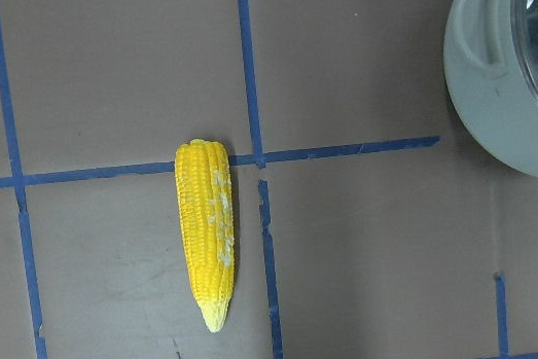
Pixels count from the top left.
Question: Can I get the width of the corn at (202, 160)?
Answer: around 4.9 cm

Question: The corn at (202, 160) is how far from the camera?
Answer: around 43.9 cm

